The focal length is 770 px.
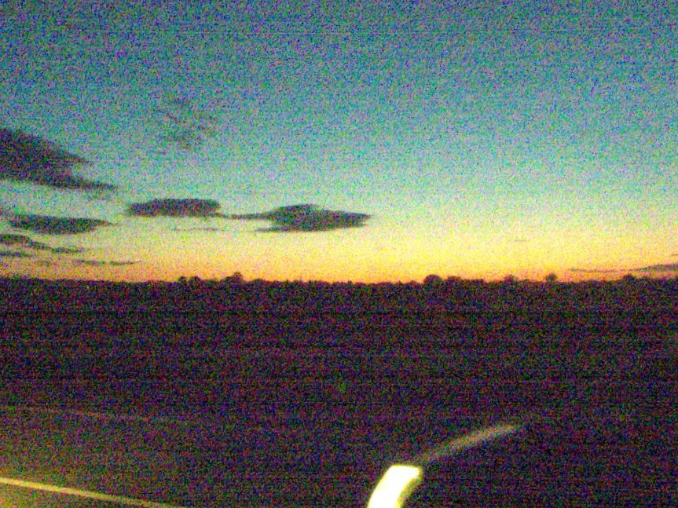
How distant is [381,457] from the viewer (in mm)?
8195

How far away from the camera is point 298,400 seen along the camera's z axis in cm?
1353

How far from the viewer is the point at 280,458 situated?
319 inches

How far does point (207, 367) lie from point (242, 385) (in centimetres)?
100

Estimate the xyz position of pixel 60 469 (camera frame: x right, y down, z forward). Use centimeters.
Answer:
(-277, 205, 743)

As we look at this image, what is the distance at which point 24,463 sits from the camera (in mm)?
7774

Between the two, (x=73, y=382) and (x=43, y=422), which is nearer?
(x=43, y=422)

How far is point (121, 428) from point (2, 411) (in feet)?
9.86

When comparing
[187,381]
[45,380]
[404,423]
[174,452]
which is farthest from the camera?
[45,380]

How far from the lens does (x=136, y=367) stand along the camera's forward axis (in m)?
17.3

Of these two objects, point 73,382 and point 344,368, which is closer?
point 344,368

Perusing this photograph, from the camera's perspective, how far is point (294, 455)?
828 cm

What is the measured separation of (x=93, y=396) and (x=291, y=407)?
4.30m

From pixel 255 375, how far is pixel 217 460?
8.82 metres

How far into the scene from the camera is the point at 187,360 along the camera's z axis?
1625 centimetres

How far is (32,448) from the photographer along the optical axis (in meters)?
8.73

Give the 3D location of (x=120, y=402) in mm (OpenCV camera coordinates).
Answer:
(-3896, 2523, 13410)

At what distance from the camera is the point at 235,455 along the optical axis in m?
8.28

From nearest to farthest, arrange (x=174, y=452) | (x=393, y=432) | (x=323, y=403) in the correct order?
(x=174, y=452), (x=393, y=432), (x=323, y=403)

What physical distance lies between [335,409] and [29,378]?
9542 mm

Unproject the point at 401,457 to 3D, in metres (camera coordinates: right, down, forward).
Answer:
(0.65, 2.11, 8.19)

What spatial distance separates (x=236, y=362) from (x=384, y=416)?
17.7 ft

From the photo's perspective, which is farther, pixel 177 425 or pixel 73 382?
pixel 73 382
